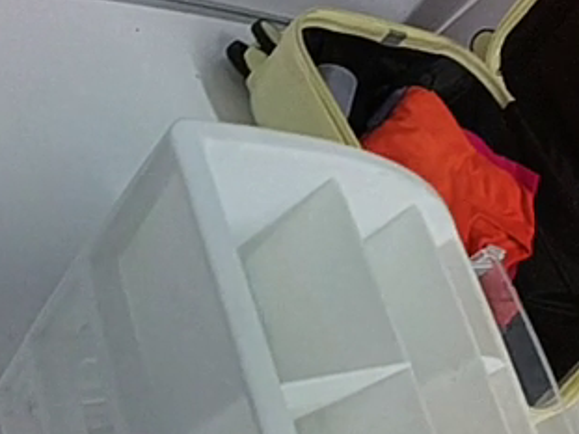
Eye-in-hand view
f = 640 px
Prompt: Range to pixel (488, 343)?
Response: about 0.22 meters

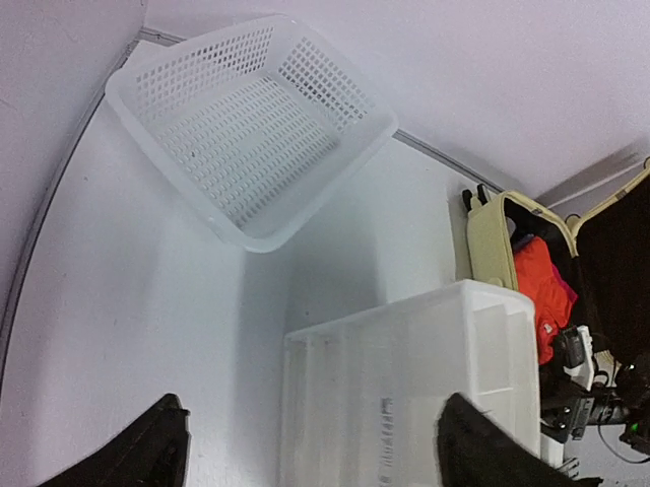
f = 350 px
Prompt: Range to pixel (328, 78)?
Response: about 0.51 meters

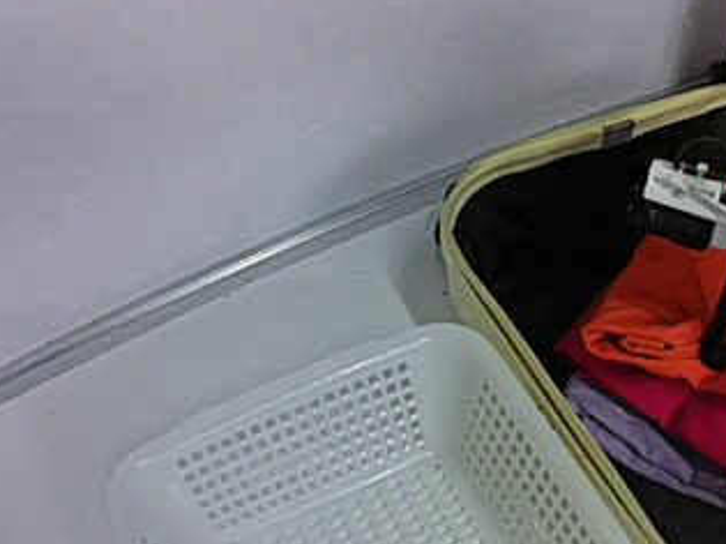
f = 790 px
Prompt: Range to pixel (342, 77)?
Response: about 0.67 meters

